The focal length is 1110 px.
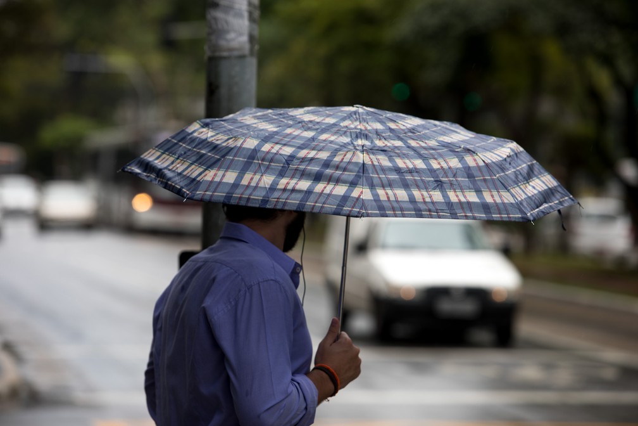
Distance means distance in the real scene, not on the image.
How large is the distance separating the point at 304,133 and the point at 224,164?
0.81 ft

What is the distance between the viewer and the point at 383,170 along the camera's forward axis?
294 centimetres

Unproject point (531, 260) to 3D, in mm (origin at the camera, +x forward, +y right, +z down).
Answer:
(28109, 5388, 1209)

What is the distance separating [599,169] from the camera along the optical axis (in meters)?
30.8

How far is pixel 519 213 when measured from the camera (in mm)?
3033

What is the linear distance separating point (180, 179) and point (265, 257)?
0.32m

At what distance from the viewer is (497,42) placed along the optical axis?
25.8 meters

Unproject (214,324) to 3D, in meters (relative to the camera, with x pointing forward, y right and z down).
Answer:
(2.82, -0.26, 0.28)

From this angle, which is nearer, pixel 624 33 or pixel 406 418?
pixel 406 418

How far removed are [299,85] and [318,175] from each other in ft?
109

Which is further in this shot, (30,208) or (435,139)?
(30,208)

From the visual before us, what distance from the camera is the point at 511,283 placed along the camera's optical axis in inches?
518

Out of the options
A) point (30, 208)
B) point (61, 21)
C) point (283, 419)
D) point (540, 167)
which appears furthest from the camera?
point (30, 208)

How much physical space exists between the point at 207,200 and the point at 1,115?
78228 millimetres

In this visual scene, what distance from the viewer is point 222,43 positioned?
4113 millimetres

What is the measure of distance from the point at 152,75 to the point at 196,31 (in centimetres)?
2164

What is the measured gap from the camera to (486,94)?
32281 millimetres

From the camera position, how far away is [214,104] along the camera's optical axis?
4180mm

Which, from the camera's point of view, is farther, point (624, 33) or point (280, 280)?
point (624, 33)

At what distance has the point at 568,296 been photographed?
19891 millimetres

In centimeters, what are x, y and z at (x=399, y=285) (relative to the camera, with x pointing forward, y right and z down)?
(1285, 93, 84)

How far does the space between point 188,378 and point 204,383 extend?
58mm

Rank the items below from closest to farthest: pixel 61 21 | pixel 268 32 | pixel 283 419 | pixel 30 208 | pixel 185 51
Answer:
pixel 283 419, pixel 61 21, pixel 268 32, pixel 185 51, pixel 30 208
